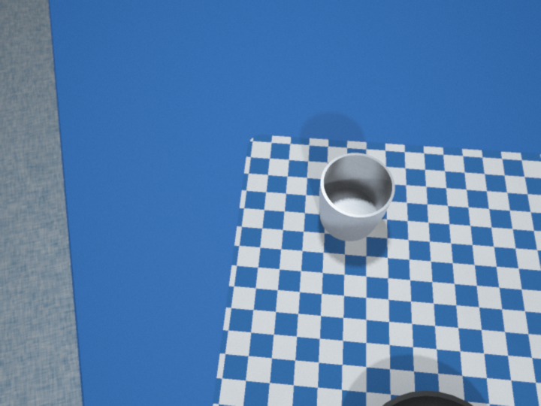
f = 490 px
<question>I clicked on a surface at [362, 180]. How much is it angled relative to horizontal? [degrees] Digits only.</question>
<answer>85</answer>
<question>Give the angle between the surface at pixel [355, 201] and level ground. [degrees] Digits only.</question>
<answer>0</answer>
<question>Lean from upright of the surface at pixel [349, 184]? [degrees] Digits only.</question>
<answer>8</answer>
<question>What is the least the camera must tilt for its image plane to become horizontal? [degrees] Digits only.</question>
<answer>27</answer>
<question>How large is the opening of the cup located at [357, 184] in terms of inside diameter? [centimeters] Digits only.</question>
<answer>5</answer>
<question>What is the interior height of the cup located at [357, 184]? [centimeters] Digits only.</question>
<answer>4</answer>
